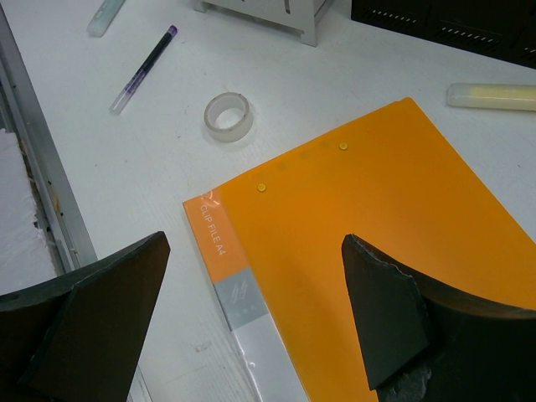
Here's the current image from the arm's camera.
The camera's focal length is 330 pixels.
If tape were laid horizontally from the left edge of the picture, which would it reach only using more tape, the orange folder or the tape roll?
the orange folder

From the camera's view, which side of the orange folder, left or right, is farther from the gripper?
right

